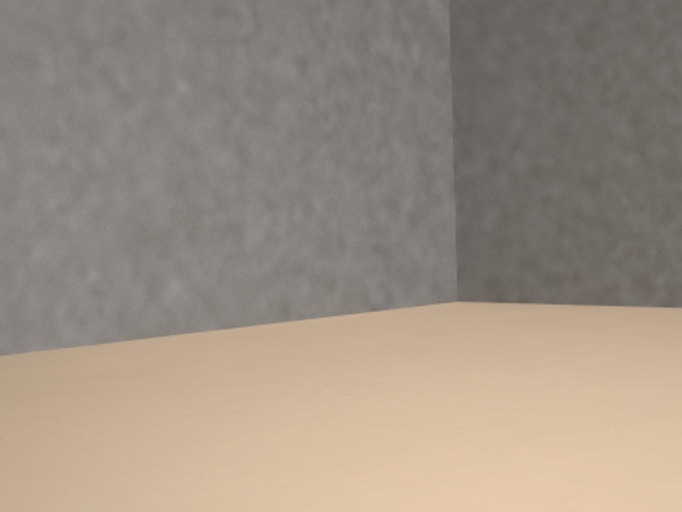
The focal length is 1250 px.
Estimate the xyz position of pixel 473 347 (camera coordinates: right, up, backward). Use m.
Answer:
(0.40, -0.27, -3.86)

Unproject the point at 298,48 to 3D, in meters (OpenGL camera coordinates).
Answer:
(-0.18, 0.83, -5.03)

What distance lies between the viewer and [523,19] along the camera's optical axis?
5.45m

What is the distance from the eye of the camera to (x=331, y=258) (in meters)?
5.19

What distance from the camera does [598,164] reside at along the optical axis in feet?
17.1

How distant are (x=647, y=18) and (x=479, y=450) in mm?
3233

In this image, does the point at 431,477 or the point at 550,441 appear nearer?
the point at 431,477

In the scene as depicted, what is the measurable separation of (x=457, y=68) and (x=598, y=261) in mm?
1128

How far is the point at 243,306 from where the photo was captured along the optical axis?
485 cm

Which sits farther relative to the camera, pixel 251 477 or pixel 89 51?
pixel 89 51

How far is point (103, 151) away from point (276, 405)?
180cm

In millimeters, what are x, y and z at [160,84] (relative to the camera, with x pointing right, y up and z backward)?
(-649, 612, -4538)

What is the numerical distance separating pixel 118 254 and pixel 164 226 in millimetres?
213

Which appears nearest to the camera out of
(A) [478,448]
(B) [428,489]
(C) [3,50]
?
(B) [428,489]

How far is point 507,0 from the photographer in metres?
5.50

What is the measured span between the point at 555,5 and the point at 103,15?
2021 mm

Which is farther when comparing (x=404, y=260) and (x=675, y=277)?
(x=404, y=260)

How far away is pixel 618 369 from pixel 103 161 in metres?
1.99

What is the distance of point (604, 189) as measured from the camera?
205 inches

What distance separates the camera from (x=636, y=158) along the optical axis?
5.10m

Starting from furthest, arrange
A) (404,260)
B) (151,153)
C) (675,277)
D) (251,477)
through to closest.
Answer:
1. (404,260)
2. (675,277)
3. (151,153)
4. (251,477)

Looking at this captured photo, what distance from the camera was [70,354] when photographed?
4.09 metres

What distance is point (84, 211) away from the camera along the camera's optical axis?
4.33 meters
